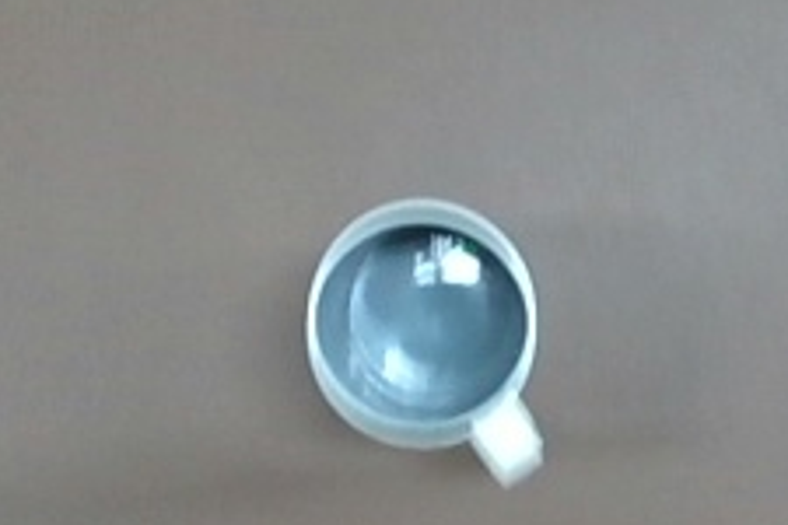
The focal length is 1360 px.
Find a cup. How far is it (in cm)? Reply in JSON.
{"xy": [425, 302], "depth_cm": 55.8}
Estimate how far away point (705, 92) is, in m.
0.570
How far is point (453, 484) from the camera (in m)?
0.587
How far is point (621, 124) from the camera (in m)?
0.572
